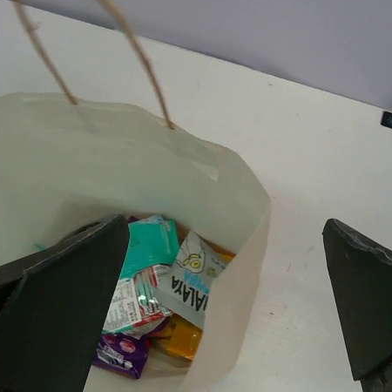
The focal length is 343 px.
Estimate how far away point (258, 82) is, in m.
0.638
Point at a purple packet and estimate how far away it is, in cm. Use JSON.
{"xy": [117, 353], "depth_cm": 36.1}
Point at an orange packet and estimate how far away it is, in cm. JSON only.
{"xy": [179, 335], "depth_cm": 39.9}
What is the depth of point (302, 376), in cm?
43.4
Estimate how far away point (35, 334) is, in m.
0.083
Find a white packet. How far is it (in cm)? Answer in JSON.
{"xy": [192, 274], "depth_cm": 37.9}
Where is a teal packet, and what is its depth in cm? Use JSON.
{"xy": [148, 244], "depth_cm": 39.6}
